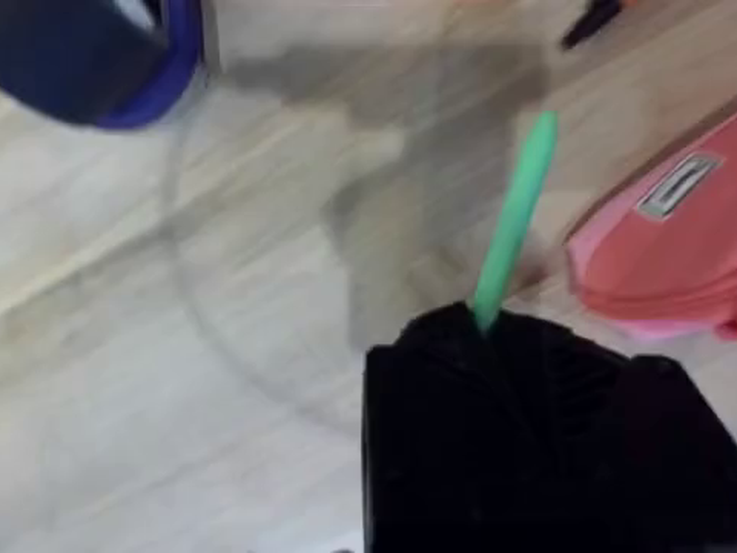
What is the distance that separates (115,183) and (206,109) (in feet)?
0.228

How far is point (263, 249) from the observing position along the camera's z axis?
12.95 inches

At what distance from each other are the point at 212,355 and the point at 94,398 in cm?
8.3

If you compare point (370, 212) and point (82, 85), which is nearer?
point (82, 85)

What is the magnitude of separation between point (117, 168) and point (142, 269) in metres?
0.061

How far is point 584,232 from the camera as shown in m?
0.309

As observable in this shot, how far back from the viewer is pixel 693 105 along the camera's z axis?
1.008 ft

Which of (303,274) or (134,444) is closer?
(303,274)

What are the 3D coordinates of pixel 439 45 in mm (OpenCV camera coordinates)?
(38, -124, 302)

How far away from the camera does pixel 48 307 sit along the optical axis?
0.338 meters

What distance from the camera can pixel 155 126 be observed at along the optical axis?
31.4 centimetres

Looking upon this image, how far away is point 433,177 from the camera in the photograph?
318 mm

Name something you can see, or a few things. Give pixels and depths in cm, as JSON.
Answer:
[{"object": "bag", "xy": [731, 215], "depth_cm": 24.2}]

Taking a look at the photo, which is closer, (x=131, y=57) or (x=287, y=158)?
(x=131, y=57)

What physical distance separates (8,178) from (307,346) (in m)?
0.202

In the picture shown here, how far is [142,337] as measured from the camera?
34.1 centimetres

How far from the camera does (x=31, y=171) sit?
0.321 metres

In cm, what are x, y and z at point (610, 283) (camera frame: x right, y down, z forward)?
(12.2, 0.4, 28.6)
